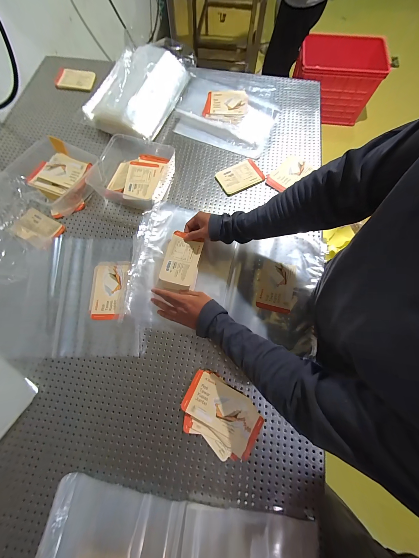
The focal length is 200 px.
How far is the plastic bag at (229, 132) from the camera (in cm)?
67.5
